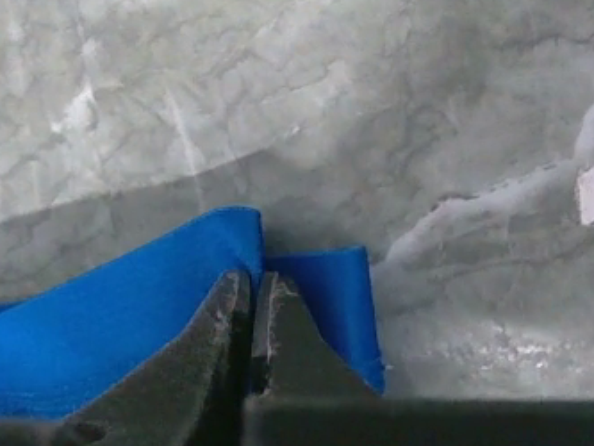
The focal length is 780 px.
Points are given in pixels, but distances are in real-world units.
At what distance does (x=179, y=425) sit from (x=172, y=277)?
0.305 ft

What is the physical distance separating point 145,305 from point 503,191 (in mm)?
84

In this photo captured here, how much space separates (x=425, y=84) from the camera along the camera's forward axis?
13.2cm

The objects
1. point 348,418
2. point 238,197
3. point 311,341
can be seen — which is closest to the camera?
point 348,418

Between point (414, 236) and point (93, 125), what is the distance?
0.075 meters

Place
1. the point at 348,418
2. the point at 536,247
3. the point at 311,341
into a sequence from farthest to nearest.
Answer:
the point at 536,247, the point at 311,341, the point at 348,418

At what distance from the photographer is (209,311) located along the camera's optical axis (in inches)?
4.78

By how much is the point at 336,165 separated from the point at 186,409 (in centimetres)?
7.3

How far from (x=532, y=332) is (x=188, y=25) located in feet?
0.286

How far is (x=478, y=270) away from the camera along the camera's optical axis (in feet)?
0.470

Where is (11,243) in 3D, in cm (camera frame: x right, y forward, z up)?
(-7.4, 20.0, -0.5)

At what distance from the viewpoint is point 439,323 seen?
0.152m

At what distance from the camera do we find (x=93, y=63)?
0.534 feet

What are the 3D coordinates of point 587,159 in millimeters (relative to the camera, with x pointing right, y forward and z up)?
(47, 126, 10)

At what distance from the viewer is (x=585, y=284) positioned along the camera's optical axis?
0.135 metres

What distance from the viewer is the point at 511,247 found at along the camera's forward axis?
13.8cm

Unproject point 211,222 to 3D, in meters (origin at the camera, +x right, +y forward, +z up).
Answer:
(-0.018, 0.161, 0.000)

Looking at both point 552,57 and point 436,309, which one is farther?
point 436,309

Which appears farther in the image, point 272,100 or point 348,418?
point 272,100

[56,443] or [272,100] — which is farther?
[272,100]

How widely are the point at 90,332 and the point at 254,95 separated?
7.4 cm

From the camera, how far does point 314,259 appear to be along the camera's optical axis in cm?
15.3

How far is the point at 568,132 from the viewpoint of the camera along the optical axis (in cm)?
12.5
